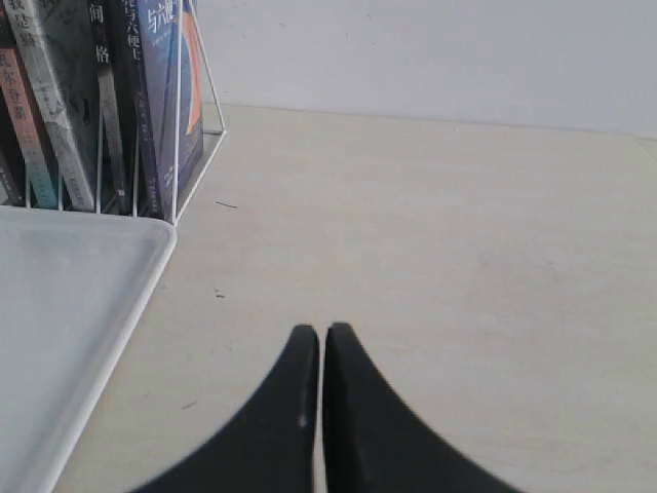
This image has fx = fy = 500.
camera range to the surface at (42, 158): 42cm
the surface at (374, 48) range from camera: 61cm
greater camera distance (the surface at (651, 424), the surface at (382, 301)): the surface at (382, 301)
